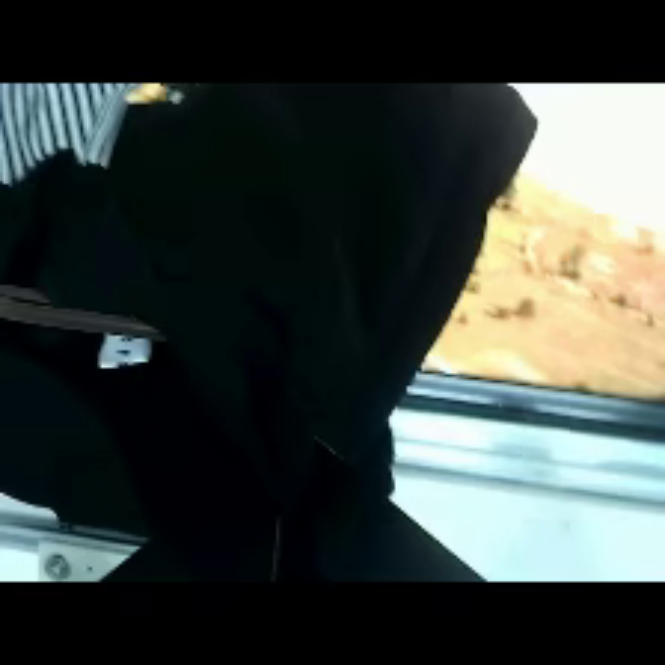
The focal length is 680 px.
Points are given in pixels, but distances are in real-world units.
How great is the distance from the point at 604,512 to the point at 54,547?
40.7 cm

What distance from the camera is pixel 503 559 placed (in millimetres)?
480

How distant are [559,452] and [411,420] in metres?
0.100

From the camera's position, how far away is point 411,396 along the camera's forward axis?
461 mm

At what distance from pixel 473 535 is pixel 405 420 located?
9.8 cm

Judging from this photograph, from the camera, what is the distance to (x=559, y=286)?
42.3 centimetres

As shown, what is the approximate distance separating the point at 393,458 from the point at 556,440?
108 mm

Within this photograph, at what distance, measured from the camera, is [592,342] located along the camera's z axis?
43.2 cm

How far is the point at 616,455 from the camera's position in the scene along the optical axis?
0.449 metres

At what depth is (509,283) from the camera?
426 millimetres

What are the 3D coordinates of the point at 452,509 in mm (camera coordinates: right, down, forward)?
(115, 99, 476)

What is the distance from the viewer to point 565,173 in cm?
40.1

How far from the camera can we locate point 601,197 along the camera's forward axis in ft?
1.320

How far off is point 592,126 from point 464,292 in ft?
0.384

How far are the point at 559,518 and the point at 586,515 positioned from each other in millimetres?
17

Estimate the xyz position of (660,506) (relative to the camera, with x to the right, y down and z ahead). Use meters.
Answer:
(0.246, 0.092, 0.452)

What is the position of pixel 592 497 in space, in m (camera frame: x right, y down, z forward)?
(0.204, 0.087, 0.458)

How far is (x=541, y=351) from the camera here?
0.439 metres
